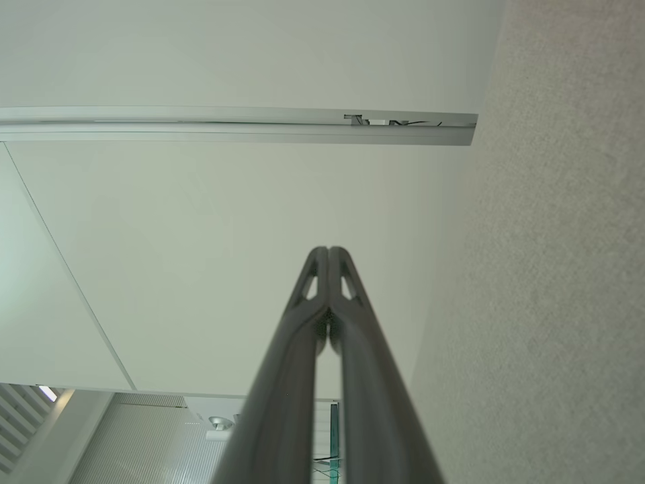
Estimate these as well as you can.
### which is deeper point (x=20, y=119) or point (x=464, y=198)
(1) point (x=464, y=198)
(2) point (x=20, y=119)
(2)

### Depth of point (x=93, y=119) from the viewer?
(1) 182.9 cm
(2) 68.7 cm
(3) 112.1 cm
(2)

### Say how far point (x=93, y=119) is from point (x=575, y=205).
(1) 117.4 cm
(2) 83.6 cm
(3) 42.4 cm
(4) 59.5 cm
(2)

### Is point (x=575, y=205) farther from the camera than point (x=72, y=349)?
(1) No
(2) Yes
(1)

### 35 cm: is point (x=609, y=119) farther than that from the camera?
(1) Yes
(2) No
(2)

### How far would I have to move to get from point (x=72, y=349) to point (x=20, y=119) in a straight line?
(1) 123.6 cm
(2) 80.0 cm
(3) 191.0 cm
(2)

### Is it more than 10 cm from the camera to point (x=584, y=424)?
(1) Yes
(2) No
(1)

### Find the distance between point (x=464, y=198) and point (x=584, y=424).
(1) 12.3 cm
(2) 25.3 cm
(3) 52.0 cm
(2)

